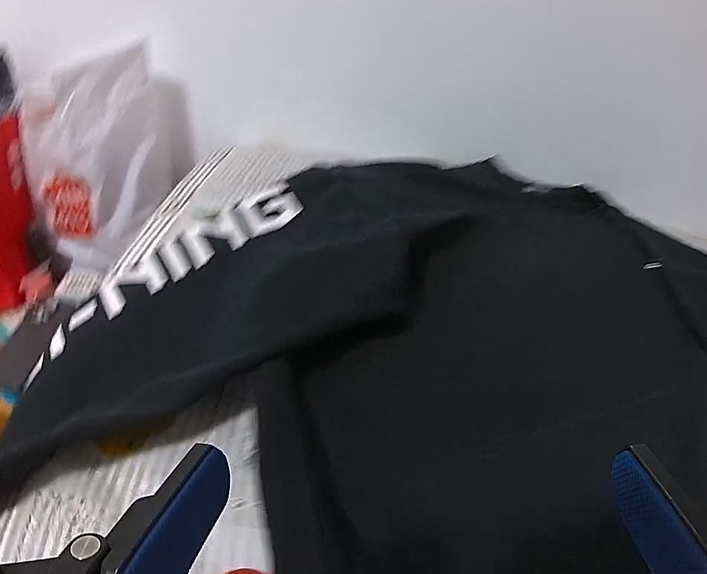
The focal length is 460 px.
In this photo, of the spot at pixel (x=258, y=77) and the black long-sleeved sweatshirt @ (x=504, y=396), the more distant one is the spot at pixel (x=258, y=77).
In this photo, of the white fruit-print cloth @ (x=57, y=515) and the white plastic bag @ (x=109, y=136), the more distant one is the white plastic bag.
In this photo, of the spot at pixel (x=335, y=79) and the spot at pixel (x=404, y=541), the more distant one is the spot at pixel (x=335, y=79).
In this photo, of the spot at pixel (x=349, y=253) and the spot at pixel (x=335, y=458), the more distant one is the spot at pixel (x=349, y=253).
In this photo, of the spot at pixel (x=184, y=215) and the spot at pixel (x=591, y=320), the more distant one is the spot at pixel (x=184, y=215).
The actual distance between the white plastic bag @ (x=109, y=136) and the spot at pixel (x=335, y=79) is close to 317 mm.
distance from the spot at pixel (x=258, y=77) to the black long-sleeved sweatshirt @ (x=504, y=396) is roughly 537 mm
